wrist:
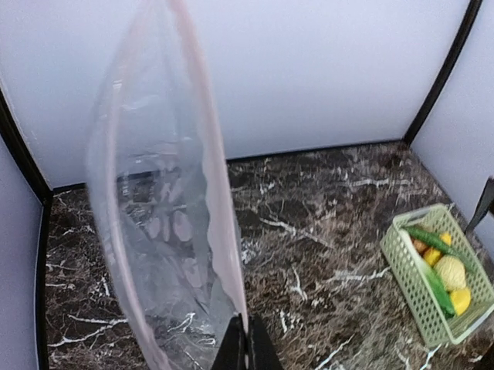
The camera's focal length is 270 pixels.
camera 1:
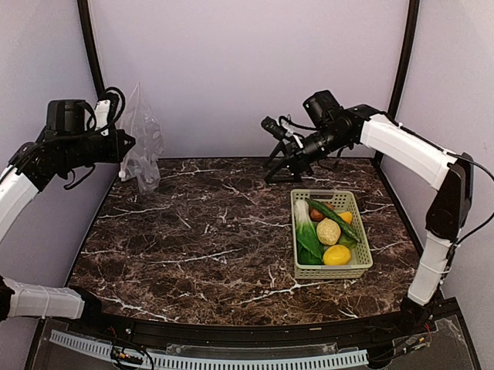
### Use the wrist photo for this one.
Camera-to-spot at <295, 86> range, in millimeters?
571

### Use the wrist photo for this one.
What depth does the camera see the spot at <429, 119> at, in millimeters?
772

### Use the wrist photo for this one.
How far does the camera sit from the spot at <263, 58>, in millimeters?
494

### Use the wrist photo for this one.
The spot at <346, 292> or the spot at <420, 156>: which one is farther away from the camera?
spot at <420, 156>

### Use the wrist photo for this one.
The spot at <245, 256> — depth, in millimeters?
489

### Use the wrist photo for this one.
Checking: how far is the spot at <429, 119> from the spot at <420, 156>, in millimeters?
145

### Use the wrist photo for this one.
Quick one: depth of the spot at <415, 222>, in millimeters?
526

